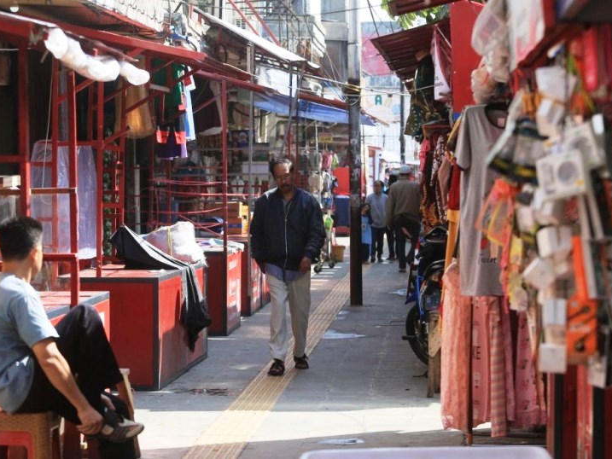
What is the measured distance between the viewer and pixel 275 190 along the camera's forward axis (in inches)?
422

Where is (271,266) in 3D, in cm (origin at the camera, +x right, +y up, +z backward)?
(-33, -36, -1050)

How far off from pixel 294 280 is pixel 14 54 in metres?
4.25

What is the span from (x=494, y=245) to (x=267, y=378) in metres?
5.47

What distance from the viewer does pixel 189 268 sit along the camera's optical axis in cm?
1054

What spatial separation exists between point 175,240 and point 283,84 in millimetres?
7185

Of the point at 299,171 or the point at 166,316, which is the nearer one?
the point at 166,316

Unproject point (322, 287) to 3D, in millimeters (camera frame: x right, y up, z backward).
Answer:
(282, -1003, -18977)

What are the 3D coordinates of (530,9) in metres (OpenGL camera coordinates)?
(0.77, 0.75, -3.75)

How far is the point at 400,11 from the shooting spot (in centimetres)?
774

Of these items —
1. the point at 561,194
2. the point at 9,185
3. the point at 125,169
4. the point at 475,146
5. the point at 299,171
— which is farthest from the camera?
the point at 299,171

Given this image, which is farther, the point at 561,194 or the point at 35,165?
the point at 35,165

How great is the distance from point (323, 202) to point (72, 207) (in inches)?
780

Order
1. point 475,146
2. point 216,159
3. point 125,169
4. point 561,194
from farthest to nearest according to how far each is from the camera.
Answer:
point 216,159
point 125,169
point 475,146
point 561,194

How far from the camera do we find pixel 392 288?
1845 cm

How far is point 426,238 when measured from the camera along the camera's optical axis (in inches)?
391

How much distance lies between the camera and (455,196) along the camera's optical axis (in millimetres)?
6901

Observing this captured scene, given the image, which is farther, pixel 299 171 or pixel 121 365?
pixel 299 171

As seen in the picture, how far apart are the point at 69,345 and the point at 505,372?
2688 millimetres

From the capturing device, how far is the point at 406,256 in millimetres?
23872

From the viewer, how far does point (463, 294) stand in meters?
6.75

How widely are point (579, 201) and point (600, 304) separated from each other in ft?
1.07

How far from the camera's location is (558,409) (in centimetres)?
574
